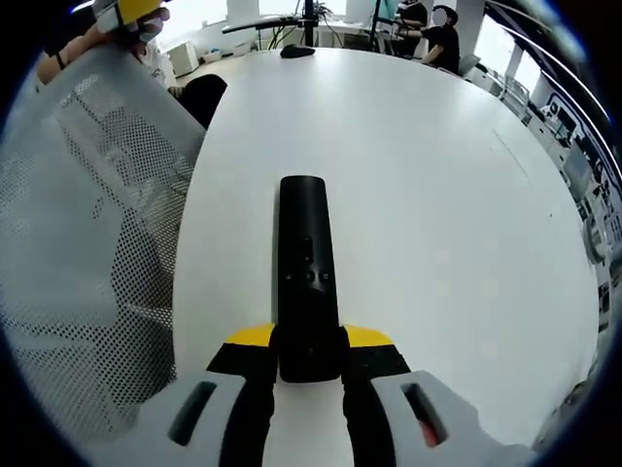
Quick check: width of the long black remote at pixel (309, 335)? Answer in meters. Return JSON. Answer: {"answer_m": 0.035}
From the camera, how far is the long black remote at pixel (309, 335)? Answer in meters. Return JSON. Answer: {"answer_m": 0.105}
